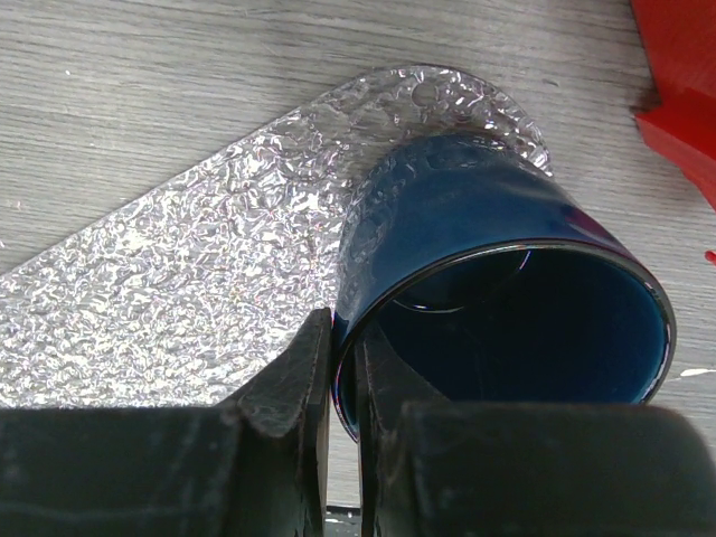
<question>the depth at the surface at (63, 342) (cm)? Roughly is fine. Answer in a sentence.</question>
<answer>From where the picture was taken, the surface at (63, 342) is about 23 cm away.</answer>
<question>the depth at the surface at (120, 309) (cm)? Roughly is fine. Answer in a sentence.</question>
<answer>From where the picture was taken, the surface at (120, 309) is about 22 cm away.</answer>
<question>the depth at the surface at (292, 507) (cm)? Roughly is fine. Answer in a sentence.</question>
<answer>From where the picture was taken, the surface at (292, 507) is about 6 cm away.</answer>
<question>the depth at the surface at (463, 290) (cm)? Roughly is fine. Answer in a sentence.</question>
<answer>From where the picture was taken, the surface at (463, 290) is about 20 cm away.</answer>
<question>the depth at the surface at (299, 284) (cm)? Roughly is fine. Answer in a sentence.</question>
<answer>From where the picture was taken, the surface at (299, 284) is about 22 cm away.</answer>
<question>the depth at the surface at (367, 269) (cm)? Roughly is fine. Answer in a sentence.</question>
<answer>From where the picture was taken, the surface at (367, 269) is about 13 cm away.</answer>
